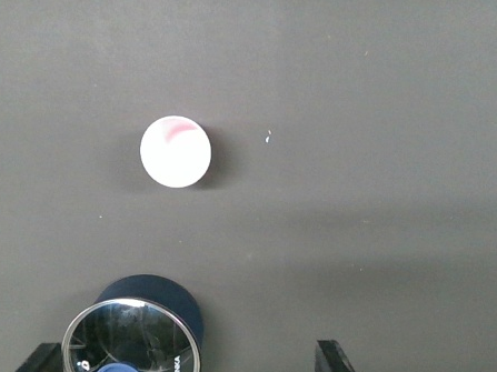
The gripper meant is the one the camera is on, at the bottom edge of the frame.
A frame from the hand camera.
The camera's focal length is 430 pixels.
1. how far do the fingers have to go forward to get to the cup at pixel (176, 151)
~32.4 cm
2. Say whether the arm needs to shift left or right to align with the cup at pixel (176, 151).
left
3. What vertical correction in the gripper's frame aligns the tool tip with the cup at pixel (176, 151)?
9.5 cm up
